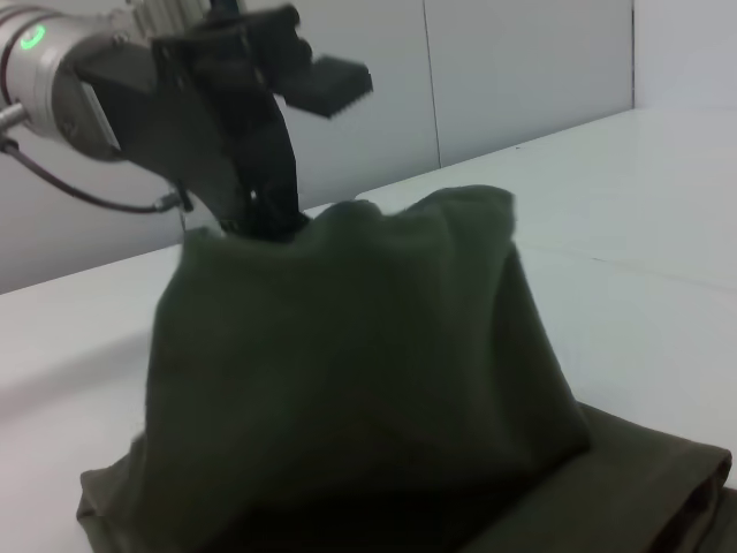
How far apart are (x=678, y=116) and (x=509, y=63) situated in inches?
10.75

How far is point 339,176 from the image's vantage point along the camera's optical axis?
0.967m

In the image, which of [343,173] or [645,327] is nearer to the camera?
[645,327]

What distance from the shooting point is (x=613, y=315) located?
47.3 cm

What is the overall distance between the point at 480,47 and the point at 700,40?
0.342 m

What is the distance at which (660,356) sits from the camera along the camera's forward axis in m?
0.411

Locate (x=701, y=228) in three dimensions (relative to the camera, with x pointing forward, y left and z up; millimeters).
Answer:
(604, -280, 43)

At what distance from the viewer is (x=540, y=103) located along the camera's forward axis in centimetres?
110.4

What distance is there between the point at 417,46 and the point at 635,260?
1.763 ft

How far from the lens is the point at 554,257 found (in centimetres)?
59.1

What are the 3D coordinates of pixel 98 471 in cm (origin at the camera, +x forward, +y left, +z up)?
(39.5, 15.5, -10.8)

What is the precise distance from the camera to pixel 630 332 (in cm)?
44.5

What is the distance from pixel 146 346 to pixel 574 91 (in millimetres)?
836

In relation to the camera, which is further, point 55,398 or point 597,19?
point 597,19

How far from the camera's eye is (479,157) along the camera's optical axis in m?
1.035

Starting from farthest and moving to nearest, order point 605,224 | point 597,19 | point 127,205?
point 597,19 > point 127,205 > point 605,224

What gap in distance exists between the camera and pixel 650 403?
36.8 cm

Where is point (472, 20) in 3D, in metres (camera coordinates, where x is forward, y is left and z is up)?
(1.004, -0.140, 0.370)

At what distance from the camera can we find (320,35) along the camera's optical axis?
902 mm

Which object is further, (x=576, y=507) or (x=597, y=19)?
(x=597, y=19)

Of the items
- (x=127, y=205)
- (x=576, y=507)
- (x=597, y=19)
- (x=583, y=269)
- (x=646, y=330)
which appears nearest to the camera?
(x=576, y=507)

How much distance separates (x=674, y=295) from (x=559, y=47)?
0.713 metres

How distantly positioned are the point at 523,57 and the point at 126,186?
2.008ft
